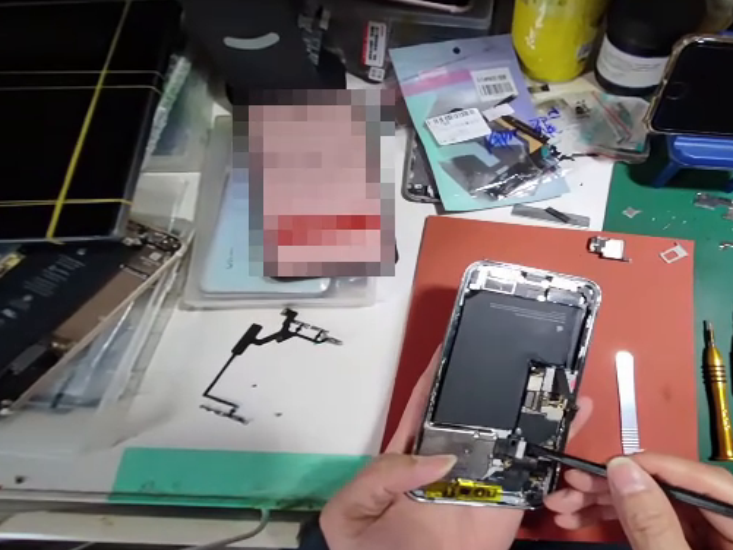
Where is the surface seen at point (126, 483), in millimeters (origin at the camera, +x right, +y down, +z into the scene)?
(-129, 158, 305)

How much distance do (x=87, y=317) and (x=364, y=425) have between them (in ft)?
0.574

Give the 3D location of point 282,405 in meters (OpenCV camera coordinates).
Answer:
(-0.047, 0.105, 0.301)

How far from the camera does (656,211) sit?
30.1 cm

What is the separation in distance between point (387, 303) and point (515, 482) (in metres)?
0.160

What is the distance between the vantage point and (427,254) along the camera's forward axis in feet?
1.044

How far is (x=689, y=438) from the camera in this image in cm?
23.6

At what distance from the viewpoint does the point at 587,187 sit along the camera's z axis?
0.319m

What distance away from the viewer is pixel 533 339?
0.226 metres

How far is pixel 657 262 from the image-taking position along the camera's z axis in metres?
0.280

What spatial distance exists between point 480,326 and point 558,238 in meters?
0.120

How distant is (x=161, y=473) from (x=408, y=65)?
38.4 centimetres

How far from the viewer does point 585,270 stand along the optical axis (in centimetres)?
28.6

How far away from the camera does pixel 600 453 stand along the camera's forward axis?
0.241 meters

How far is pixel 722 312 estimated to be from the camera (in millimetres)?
264

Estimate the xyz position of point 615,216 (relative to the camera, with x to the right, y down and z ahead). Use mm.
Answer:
(177, -57, 305)
